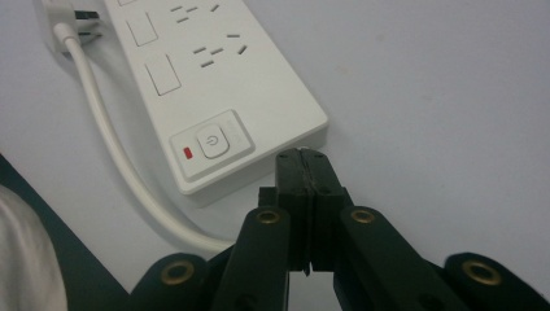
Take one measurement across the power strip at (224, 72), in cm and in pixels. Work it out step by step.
True size ≈ 8.3 cm
Edges: (146, 104), (278, 51)
Apparent size = sqrt((278 - 146)^2 + (104 - 51)^2) = 142 px
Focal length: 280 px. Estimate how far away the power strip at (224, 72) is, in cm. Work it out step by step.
Distance from the camera = focal length * true size / apparent size = 280 * 8.3 / 142 = 16.4 cm
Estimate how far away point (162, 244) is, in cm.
14.9
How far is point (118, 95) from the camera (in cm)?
19.2
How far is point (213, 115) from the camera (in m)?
0.153
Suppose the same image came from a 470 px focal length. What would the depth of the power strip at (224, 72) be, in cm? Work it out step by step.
Distance from the camera = focal length * true size / apparent size = 470 * 8.3 / 142 = 27.5 cm
